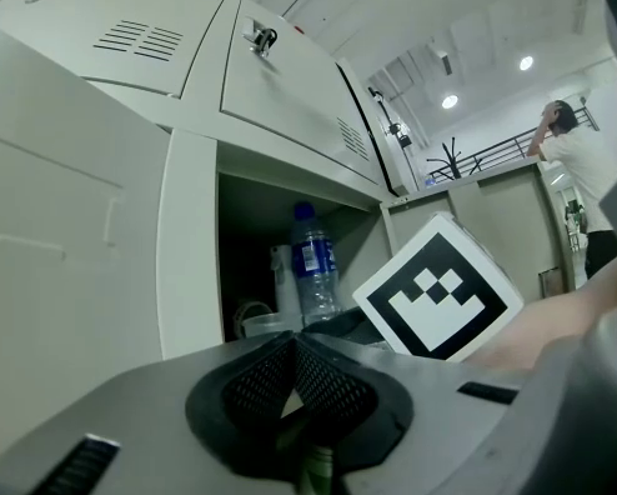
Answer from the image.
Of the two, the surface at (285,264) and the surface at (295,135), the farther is the surface at (285,264).
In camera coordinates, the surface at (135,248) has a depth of 6.3 cm.
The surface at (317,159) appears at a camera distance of 18.2 cm.
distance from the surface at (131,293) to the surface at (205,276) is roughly 3.5 cm
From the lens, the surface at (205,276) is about 8.7 cm away.
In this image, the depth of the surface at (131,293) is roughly 5.8 cm.
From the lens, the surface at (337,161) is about 21.2 cm away.
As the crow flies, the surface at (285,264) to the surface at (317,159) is 25.5 cm.
